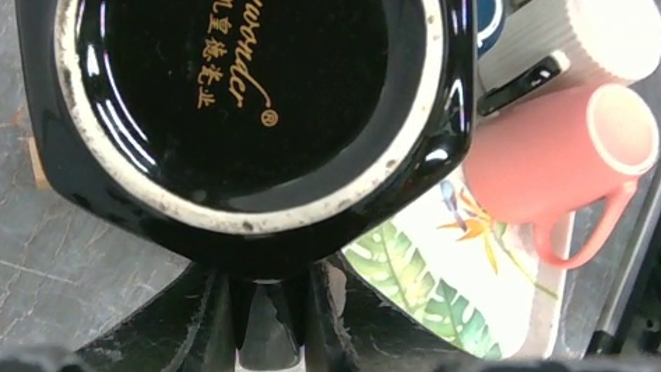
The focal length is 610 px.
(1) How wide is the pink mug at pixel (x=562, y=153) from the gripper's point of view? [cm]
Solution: 11.6 centimetres
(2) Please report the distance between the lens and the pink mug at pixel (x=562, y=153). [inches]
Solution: About 14.4 inches from the camera.
